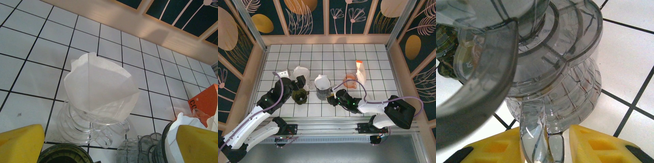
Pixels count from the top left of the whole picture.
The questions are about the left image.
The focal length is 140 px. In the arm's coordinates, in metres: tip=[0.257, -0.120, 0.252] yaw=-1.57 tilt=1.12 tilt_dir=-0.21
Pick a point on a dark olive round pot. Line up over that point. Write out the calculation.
Dark olive round pot: at (63, 156)
Where the gripper would land: (67, 157)
Gap right in the picture ≈ -0.007 m
Gap up in the picture ≈ 0.002 m
Picture right, in the arm's axes = (cos(yaw), sin(yaw)) = (cos(-1.57), sin(-1.57)) = (0.001, -1.000)
Picture up, in the arm's axes = (-sin(yaw), cos(yaw)) = (1.000, 0.001)
Move = gap right · picture right + gap up · picture up = -0.007 · (0.001, -1.000) + 0.002 · (1.000, 0.001) = (0.002, 0.007) m
New position = tip + move = (0.257, -0.120) + (0.002, 0.007) = (0.259, -0.113) m
Length of the move = √(0.002² + 0.007²) = 0.007 m
Lined up to begin with (within 0.02 m)? 0.007 < 0.02, so yes
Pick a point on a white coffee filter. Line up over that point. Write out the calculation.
White coffee filter: at (99, 88)
Where the gripper would land: (67, 157)
Gap right in the picture ≈ 0.023 m
Gap up in the picture ≈ 0.099 m
Picture right, in the arm's axes = (cos(yaw), sin(yaw)) = (cos(-1.57), sin(-1.57)) = (0.001, -1.000)
Picture up, in the arm's axes = (-sin(yaw), cos(yaw)) = (1.000, 0.001)
Move = gap right · picture right + gap up · picture up = 0.023 · (0.001, -1.000) + 0.099 · (1.000, 0.001) = (0.099, -0.023) m
New position = tip + move = (0.257, -0.120) + (0.099, -0.023) = (0.356, -0.143) m
Length of the move = √(0.099² + (-0.023)²) = 0.102 m
Lined up to begin with (within 0.02 m)? 0.102 ≥ 0.02, so no
